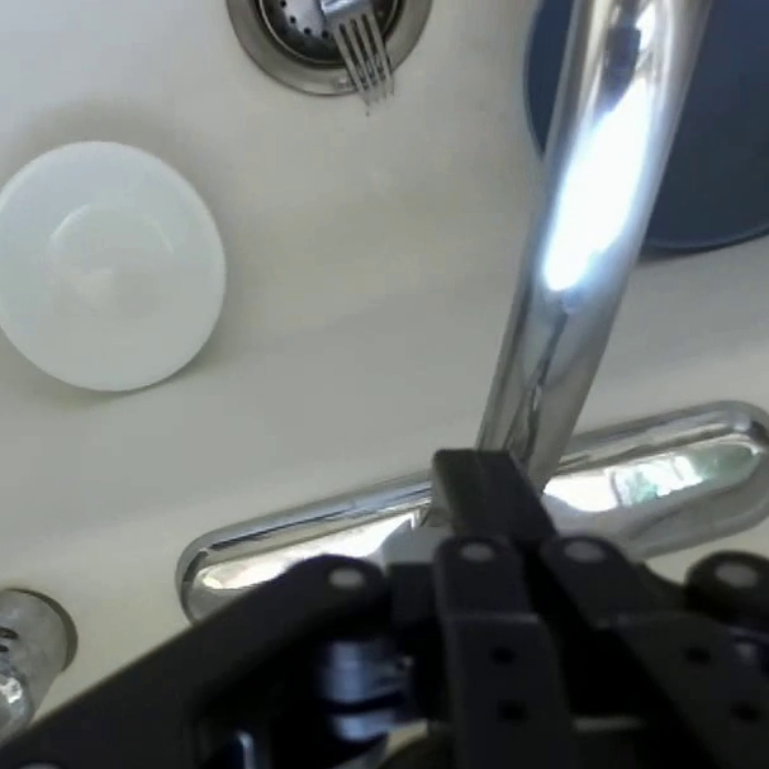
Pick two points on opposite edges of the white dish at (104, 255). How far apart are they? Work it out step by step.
Actual size ≈ 13.7 cm
Edges: (103, 142), (103, 390)
Size in pixels = 390 - 142 = 248 px
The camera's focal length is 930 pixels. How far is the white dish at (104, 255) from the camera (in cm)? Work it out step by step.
Distance = focal length × actual size / size in pixels = 930 × 13.7 / 248 = 51.4 cm
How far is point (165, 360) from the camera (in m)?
0.525
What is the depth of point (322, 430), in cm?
41.7
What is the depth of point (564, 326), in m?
0.247
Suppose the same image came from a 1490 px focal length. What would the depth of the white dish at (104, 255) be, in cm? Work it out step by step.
Distance = focal length × actual size / size in pixels = 1490 × 13.7 / 248 = 82.3 cm
